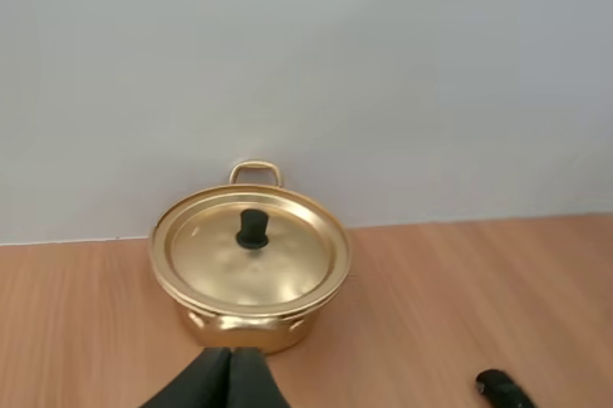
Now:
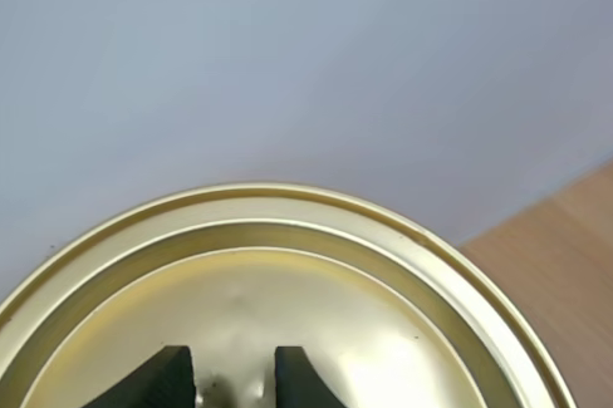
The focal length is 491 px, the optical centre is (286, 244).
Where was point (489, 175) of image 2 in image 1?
[370, 172]
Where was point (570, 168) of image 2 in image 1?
[424, 193]
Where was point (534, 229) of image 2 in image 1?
[400, 229]
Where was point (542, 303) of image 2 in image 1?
[383, 258]
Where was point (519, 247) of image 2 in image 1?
[386, 233]
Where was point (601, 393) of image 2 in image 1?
[391, 301]
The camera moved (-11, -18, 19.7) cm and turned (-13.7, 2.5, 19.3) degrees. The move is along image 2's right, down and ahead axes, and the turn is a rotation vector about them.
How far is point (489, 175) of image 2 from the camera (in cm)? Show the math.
Same point in image 1: (370, 172)
Lens distortion: small
With the camera's turn undone = (370, 172) rotated by (13.7, -2.5, -19.3) degrees = (303, 26)
Disparity in x = 303 - 489 = -186 px
Pixels from centre = 303 - 286 = 17 px
Depth = (focal length * move right - pixels from centre * move ahead) / disparity = (491 * (-11) - 17 * 19.7) / (-186) = (-5401 - 334.9) / (-186) = -5735.9 / (-186) = 30.8 cm
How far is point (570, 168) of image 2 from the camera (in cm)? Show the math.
Same point in image 1: (424, 193)
Lens distortion: small
With the camera's turn undone = (424, 193) rotated by (13.7, -2.5, -19.3) degrees = (364, 30)
Disparity in x = 364 - 570 = -206 px
Pixels from centre = 364 - 286 = 78 px
Depth = (focal length * move right - pixels from centre * move ahead) / disparity = (491 * (-11) - 78 * 19.7) / (-206) = (-5401 - 1536.6) / (-206) = -6937.6 / (-206) = 33.7 cm
